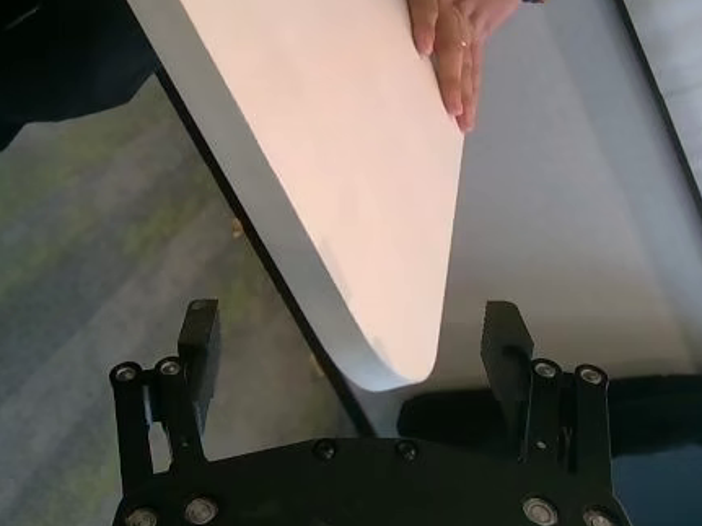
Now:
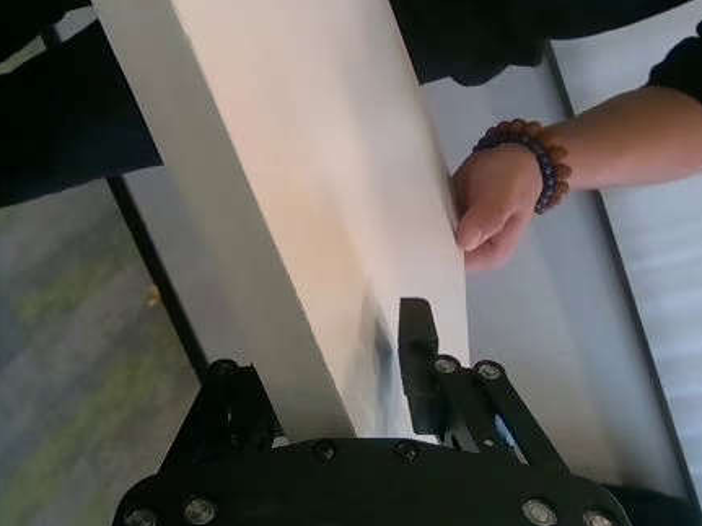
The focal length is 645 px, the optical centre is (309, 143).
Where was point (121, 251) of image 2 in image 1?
[204, 188]
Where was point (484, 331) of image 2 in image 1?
[553, 238]
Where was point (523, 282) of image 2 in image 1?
[589, 188]
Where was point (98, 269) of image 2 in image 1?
[186, 205]
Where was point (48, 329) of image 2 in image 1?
[149, 259]
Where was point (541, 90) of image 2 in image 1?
out of view
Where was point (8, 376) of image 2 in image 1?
[122, 300]
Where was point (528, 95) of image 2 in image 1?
[583, 4]
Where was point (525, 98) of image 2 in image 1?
[580, 7]
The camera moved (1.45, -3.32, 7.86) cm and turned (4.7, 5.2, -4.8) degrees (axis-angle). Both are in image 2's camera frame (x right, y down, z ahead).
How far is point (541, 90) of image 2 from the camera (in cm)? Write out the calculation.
Same point in image 1: out of view, so can't triangulate
Estimated depth ~ 123.2 cm
